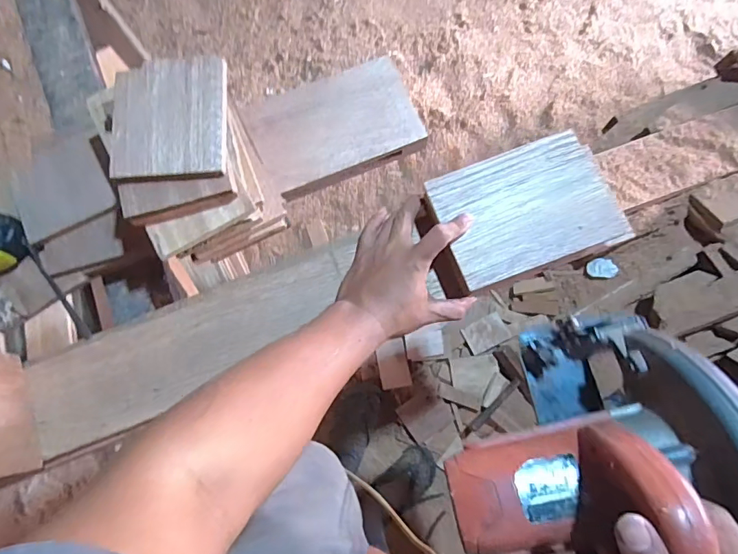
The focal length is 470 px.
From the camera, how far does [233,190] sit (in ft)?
1.53

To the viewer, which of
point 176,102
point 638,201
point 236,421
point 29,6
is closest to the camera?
point 236,421

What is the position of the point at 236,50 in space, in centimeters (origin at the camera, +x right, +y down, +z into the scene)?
(-40.3, -69.0, 142.9)

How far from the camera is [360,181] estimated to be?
54.11 inches

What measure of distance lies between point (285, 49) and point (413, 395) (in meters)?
1.10

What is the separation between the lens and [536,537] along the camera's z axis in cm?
34.8

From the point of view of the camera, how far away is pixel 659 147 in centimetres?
105.7

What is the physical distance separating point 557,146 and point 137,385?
0.54 m

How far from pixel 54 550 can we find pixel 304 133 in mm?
497

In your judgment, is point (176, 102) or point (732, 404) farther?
point (176, 102)

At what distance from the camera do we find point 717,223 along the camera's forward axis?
104.5 centimetres

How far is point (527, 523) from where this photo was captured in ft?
1.14

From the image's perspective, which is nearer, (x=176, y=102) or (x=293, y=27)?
(x=176, y=102)

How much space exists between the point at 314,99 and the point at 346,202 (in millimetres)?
767

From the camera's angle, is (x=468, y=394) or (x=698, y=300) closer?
(x=698, y=300)

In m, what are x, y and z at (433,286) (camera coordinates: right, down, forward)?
(0.074, 0.011, 0.540)

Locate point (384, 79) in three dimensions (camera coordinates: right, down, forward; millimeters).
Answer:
(20, -256, 607)

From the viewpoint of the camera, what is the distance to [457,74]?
1421 mm

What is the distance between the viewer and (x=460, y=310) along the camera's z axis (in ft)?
1.65

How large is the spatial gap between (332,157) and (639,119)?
921 mm

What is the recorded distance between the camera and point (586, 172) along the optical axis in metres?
0.51

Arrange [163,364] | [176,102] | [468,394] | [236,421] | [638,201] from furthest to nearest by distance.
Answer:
[468,394], [638,201], [163,364], [176,102], [236,421]

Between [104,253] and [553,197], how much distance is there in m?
0.51
